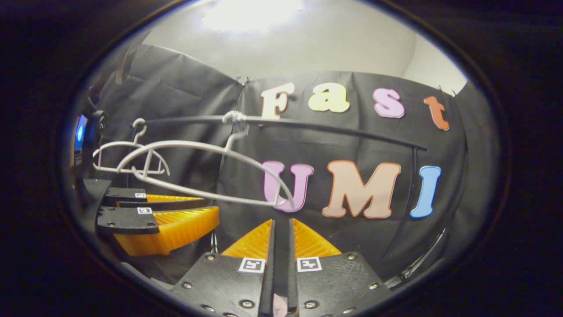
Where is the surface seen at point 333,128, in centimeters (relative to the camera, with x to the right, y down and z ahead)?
(10.1, -7.6, 25.9)

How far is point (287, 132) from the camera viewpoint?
76.5 centimetres

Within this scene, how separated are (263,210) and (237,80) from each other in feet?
4.040

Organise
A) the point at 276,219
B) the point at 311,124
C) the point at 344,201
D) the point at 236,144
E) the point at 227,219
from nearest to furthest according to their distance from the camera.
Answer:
the point at 311,124, the point at 344,201, the point at 276,219, the point at 227,219, the point at 236,144

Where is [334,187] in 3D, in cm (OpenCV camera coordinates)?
(23.0, 13.0, 58.5)

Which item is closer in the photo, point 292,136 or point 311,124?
point 311,124

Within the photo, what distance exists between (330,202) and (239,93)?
1164mm

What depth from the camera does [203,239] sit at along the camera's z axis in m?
0.741

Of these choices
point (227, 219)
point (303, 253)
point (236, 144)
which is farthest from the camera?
point (236, 144)

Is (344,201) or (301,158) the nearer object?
(344,201)

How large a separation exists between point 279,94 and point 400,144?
84.2 centimetres

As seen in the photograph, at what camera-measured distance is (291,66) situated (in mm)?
919

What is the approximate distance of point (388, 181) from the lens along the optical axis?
19.17 inches

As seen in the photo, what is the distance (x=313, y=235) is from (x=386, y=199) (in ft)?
1.939

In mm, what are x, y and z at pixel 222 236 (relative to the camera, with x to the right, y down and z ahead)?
(-423, 592, 785)

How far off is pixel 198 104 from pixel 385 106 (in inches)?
44.25

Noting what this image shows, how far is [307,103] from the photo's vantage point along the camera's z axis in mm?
757

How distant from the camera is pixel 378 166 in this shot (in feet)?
1.716

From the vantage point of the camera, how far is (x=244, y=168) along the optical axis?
831 millimetres

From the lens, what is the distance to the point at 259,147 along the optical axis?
828 millimetres

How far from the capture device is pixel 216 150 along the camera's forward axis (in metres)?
0.236

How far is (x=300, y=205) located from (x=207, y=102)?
0.928m

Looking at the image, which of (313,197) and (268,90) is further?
(268,90)
